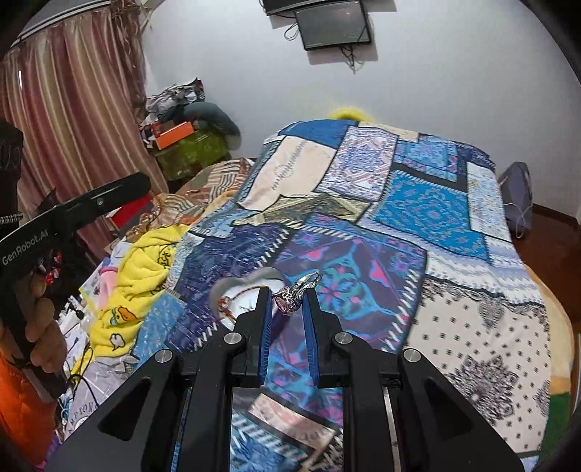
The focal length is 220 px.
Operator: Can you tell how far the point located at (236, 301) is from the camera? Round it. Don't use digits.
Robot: ten inches
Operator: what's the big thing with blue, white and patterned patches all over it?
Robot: a patchwork bed cover
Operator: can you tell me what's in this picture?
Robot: a bedroom with a bed covered in a patchwork spread, a dark gripper holding something silvery over it, curtains on the left and piles of cloth and other stuff around the bed.
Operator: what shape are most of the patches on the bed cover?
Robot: rectangular
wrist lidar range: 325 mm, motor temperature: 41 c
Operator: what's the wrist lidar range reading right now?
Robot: the wrist lidar range reads 325 mm.
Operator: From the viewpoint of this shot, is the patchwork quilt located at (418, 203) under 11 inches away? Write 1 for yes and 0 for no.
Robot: 0
